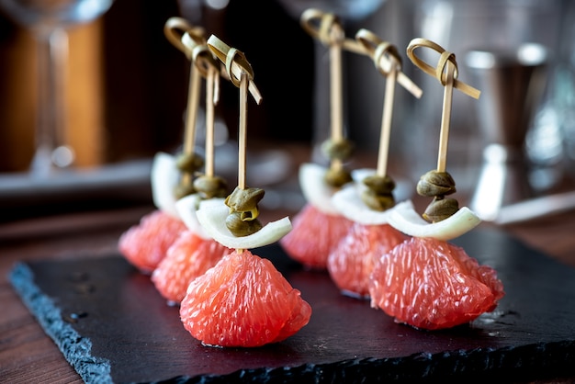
**Question:** What depth does the camera see the glass stem at (50, 98) at (inches)? Number only.
**Answer:** 28.5

**Question:** Depth estimate for the white onion slice at (231, 241), please. (in inches) Number only.
**Answer:** 18.0

**Question:** Need depth of the grapefruit segment at (433, 285) from the camera. (in inches) Number only.
**Answer:** 18.2

**Question:** what depth is the food skewer bundle at (241, 272) at
(in inches) Number only.
**Answer:** 17.8

**Question:** Which object lies further away from the lens, the point at (513, 74) or the point at (112, 116)?
**Answer:** point at (112, 116)

